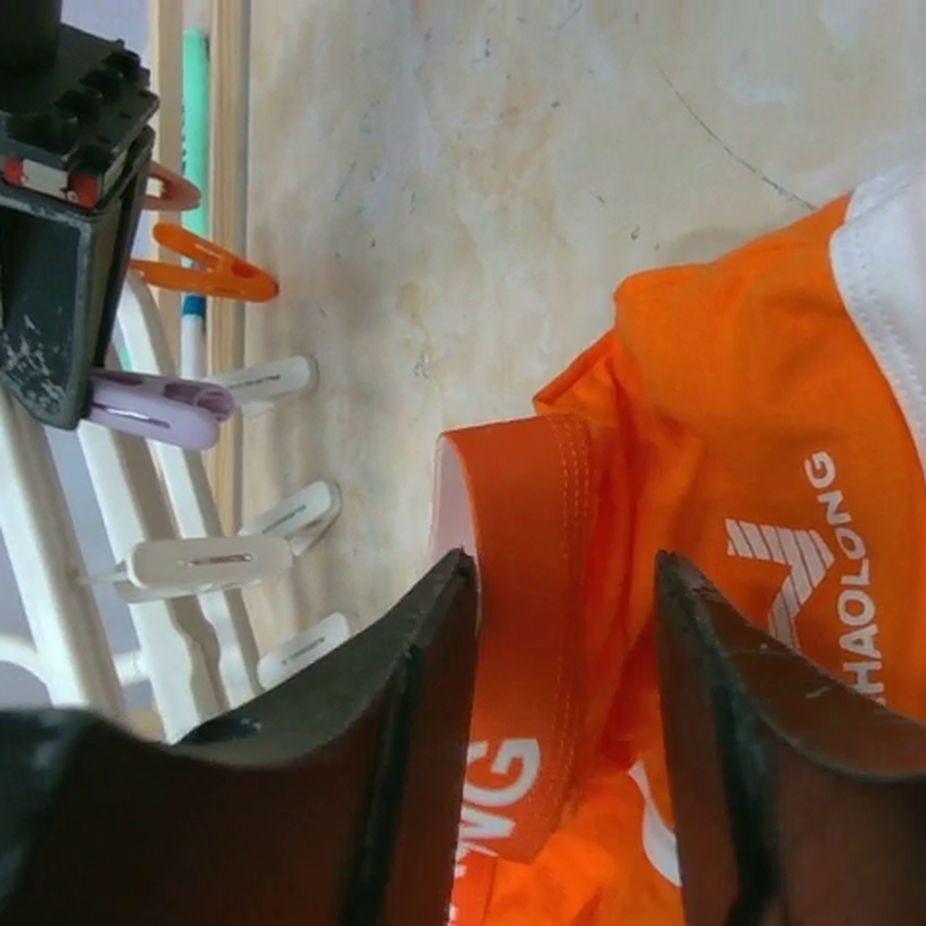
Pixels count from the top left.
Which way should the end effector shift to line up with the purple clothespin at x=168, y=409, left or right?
left
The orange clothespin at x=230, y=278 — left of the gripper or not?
yes
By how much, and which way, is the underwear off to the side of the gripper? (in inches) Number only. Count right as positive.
1.5
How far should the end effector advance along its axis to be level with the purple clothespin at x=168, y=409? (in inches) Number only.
3.8
